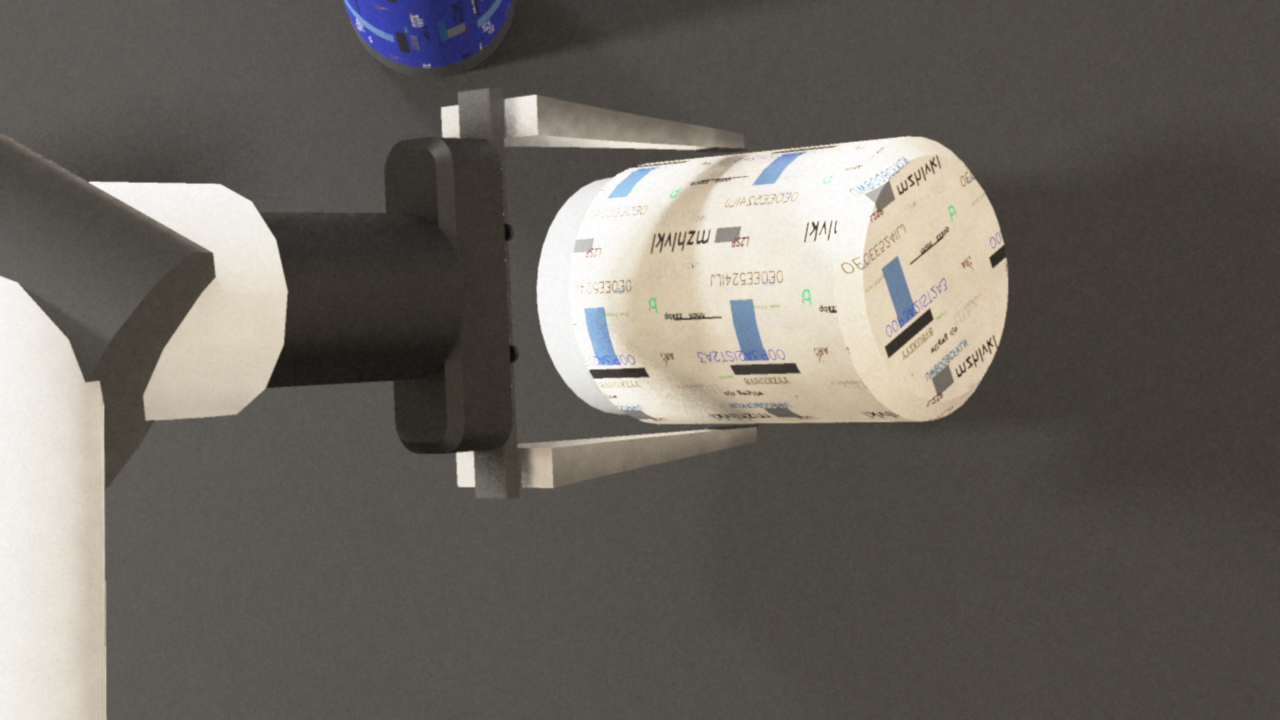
- what depth is the jar at (778,286) at
Use cm.
- 76.0 cm
- closest to cam between the spot at (196,329) and the spot at (258,399)?
- the spot at (196,329)
- In this picture, how far from the camera is the spot at (773,707)? Use cm.
- 91.7 cm
- Camera-to-spot at (187,429) range? Use cm.
- 93.2 cm
